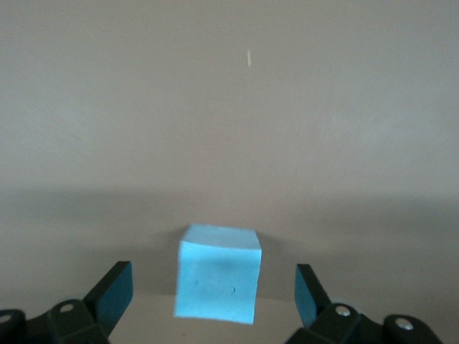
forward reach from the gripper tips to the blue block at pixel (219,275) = 1.6 centimetres.
